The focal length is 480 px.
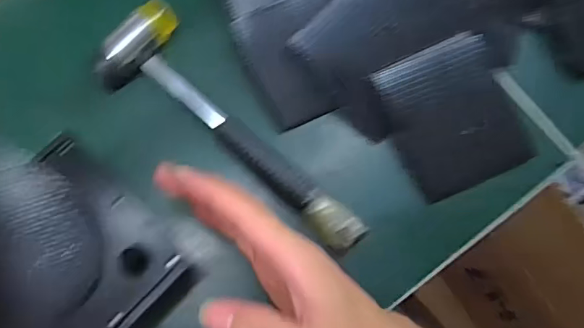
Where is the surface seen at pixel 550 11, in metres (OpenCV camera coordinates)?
(0.220, -0.133, 0.437)

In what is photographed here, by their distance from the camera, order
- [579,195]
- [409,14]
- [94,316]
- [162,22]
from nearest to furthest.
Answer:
[94,316] → [162,22] → [409,14] → [579,195]

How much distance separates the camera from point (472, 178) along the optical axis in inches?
16.11

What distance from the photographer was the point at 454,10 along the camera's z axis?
0.424 meters

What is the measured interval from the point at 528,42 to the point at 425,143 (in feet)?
0.432

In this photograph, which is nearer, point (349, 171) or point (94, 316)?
point (94, 316)

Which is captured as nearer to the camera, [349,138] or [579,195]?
[349,138]

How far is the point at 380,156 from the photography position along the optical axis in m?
0.401

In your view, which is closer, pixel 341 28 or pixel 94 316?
pixel 94 316

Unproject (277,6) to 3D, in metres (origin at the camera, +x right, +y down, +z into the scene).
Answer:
(-0.013, -0.134, 0.397)

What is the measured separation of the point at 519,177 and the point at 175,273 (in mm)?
285

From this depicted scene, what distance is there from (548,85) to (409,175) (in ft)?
0.478

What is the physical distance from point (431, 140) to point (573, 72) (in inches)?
5.62

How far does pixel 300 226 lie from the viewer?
1.225 ft

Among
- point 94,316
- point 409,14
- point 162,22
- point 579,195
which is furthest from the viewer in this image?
point 579,195

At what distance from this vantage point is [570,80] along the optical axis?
438 millimetres

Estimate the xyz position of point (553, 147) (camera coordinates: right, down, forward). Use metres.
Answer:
(0.206, -0.015, 0.415)

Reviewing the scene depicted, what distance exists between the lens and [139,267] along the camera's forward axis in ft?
0.933

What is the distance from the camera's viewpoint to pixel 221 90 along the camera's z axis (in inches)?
15.63

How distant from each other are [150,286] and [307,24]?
0.786 ft

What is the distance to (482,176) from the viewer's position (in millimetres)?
410

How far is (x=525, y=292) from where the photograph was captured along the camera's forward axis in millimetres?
724

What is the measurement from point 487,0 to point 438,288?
570mm
